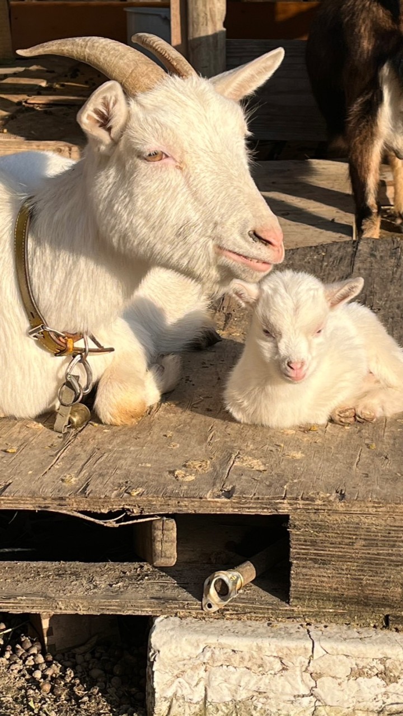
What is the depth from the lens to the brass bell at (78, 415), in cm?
338.9
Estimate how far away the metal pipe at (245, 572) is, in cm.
284.6
